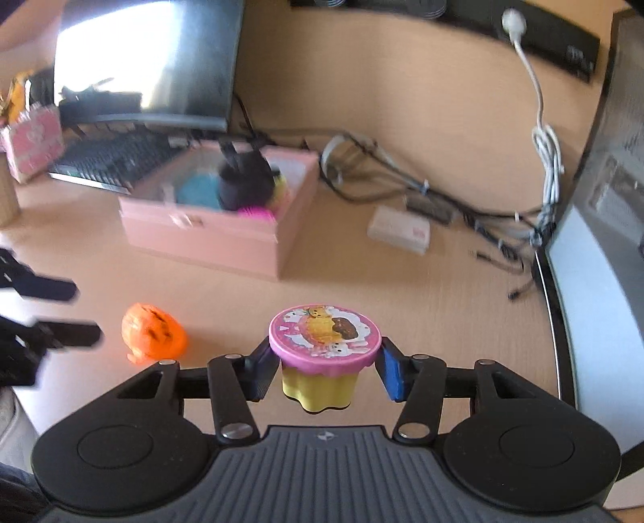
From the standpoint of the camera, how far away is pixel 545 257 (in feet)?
1.13

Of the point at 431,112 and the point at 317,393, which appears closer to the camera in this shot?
the point at 317,393

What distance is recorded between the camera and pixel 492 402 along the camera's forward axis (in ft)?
0.21

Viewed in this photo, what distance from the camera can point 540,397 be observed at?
0.06 meters

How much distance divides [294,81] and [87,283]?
1.482 ft

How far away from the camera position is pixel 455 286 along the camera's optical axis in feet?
1.08

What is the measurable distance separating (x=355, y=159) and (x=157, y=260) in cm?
35.7

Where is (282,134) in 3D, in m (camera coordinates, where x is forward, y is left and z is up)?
(0.517, 0.085, 0.257)

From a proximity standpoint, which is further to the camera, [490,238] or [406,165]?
[406,165]

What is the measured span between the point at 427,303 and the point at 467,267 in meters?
0.10

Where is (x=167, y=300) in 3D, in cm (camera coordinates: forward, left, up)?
(26.7, 15.9, -2.9)

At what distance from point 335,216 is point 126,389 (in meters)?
0.37

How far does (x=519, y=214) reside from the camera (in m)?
0.39

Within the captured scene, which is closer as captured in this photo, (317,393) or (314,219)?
(317,393)

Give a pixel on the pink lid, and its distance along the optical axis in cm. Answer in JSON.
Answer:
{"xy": [325, 354], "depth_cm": 11.0}

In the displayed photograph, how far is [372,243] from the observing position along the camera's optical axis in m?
0.37

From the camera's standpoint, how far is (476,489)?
0.04 m

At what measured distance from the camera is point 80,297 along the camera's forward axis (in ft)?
0.82
